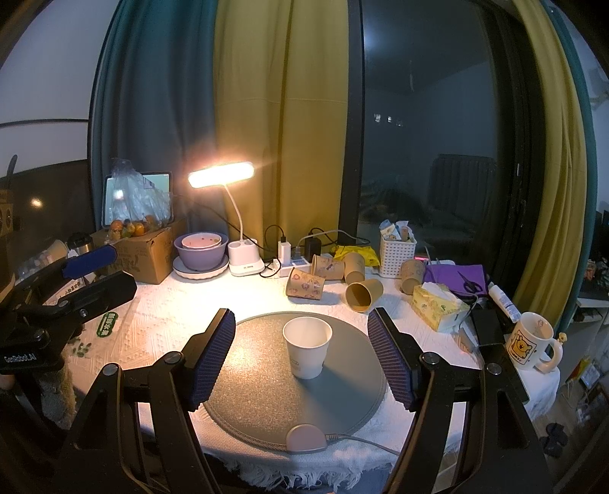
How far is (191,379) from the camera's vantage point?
65 mm

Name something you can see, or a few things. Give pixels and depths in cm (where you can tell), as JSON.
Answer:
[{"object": "round grey mat", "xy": [259, 395], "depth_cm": 29.3}, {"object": "white paper cup", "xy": [306, 352], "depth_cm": 29.6}, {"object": "mug", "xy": [531, 344]}, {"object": "cardboard box", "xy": [149, 255], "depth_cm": 51.7}, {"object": "tissue pack", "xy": [438, 306], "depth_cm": 42.0}, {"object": "lit desk lamp", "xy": [223, 175], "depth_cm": 49.6}]

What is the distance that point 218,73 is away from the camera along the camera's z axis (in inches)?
18.60

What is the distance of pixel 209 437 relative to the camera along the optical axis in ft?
0.708

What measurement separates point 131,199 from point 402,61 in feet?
3.362

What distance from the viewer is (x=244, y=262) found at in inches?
27.19

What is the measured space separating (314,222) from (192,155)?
0.437 meters

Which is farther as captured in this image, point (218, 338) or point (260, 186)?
point (260, 186)

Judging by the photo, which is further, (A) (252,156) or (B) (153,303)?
(A) (252,156)

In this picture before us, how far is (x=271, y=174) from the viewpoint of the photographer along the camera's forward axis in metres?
0.646

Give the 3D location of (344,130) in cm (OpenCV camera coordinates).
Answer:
(11.6, -31.9, 56.8)

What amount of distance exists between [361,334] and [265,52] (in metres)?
0.736

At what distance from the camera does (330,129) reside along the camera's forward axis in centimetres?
56.8

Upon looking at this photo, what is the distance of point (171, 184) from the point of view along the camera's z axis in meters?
0.665

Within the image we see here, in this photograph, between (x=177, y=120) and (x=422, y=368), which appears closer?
(x=422, y=368)

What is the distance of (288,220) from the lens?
2.278ft

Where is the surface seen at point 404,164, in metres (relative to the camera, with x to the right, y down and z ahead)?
(0.365, -0.296, 0.737)

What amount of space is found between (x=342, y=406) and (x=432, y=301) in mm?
298
